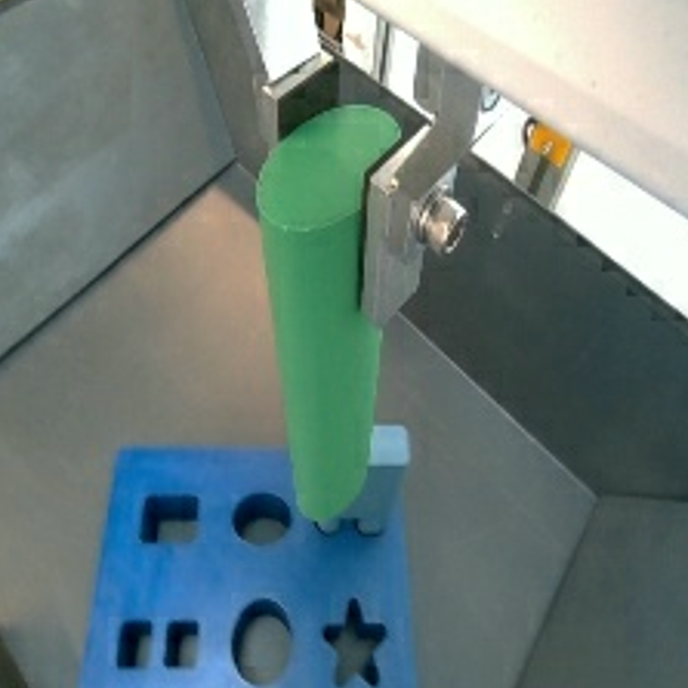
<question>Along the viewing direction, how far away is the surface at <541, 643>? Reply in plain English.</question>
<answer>Depth: 396 millimetres.</answer>
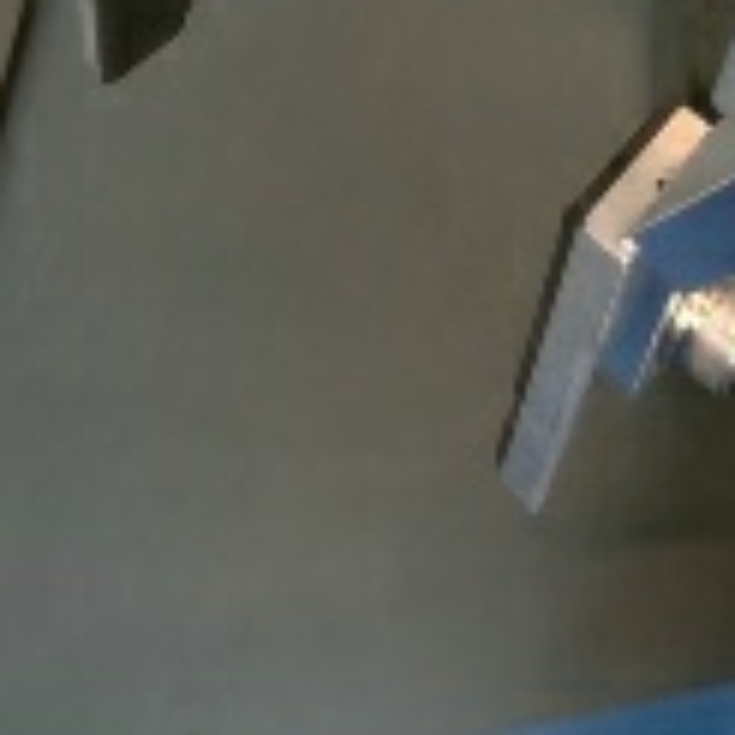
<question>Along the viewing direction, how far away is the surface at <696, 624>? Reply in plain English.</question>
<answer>Depth: 212 millimetres.</answer>
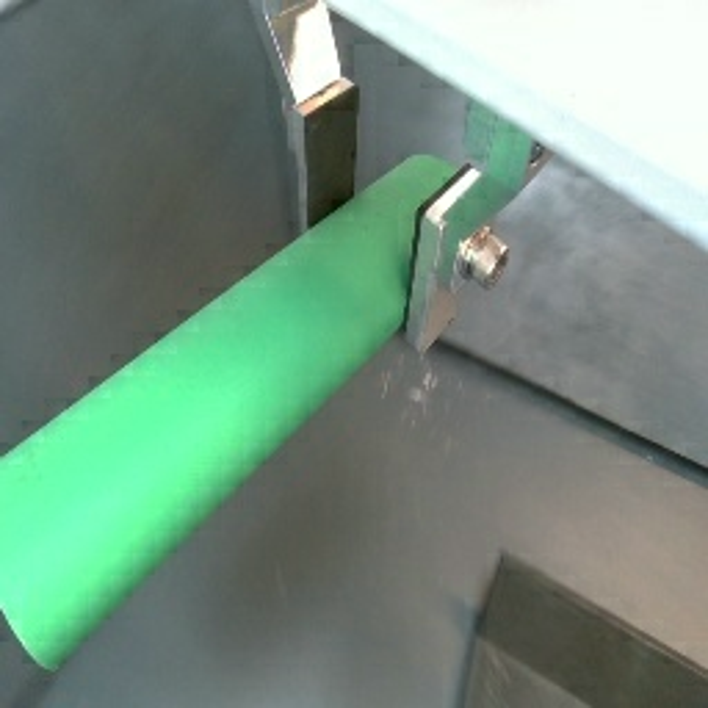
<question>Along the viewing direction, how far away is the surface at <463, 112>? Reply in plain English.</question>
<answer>Depth: 336 millimetres.</answer>
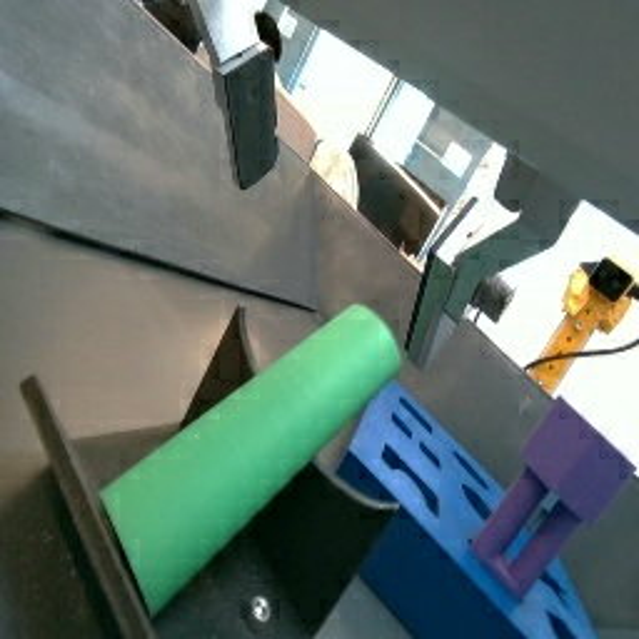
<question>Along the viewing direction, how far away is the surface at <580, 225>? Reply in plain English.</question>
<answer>Depth: 2140 millimetres.</answer>
